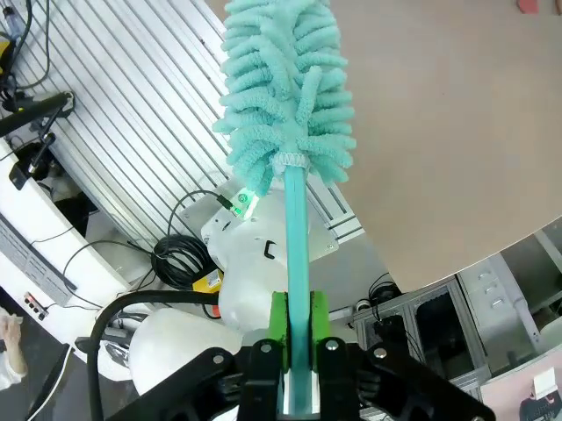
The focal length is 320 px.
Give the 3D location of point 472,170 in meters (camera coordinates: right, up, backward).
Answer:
(0.264, 0.064, -0.372)

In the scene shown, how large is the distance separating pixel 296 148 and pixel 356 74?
25.5 centimetres

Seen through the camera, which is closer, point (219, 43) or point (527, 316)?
point (219, 43)

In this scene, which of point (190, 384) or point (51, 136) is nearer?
point (190, 384)

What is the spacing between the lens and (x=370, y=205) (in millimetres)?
421

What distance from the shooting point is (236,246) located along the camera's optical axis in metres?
0.491

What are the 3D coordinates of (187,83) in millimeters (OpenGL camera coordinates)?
(-154, 226, -486)

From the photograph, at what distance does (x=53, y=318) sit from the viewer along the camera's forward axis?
77.2cm

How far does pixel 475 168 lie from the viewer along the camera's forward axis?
0.370 metres

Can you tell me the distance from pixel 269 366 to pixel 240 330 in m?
0.313

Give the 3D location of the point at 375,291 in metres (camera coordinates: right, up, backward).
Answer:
(0.543, -0.417, -1.698)

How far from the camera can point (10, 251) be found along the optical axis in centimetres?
62.3

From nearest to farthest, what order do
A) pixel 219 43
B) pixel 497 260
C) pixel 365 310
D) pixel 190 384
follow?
pixel 190 384
pixel 219 43
pixel 497 260
pixel 365 310

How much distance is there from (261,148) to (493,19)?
35.9 centimetres

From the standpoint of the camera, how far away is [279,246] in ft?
1.530

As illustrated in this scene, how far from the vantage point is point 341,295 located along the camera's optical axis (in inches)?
70.10

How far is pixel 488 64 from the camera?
0.293 m

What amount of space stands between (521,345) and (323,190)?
5.254ft

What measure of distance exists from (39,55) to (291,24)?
0.650 m

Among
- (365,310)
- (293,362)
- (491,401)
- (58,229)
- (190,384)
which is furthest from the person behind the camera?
(365,310)

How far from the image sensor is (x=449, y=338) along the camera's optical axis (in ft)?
4.217

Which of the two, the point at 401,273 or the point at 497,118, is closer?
the point at 497,118

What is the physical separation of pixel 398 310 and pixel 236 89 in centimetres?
159.2
